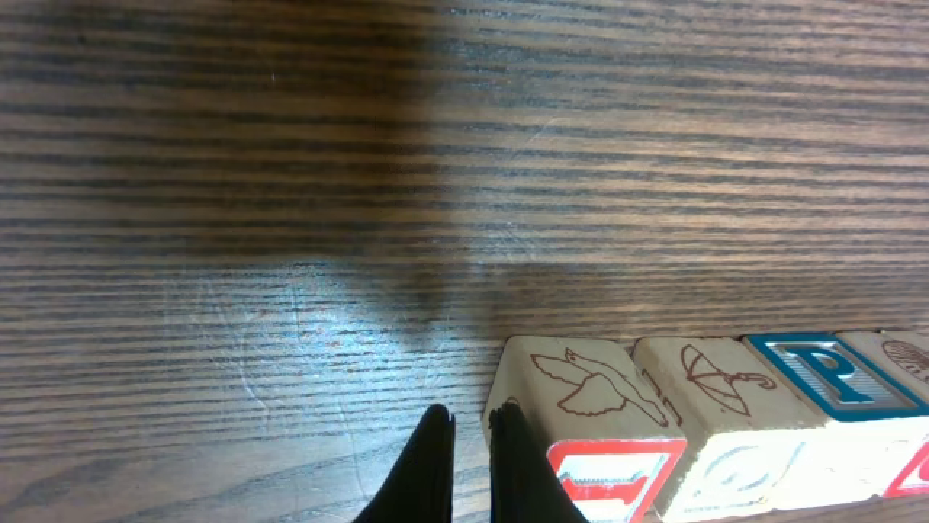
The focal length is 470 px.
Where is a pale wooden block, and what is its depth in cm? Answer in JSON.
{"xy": [611, 438], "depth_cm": 8.9}
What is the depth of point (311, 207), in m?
0.086
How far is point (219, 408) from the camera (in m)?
0.105
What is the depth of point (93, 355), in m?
0.093
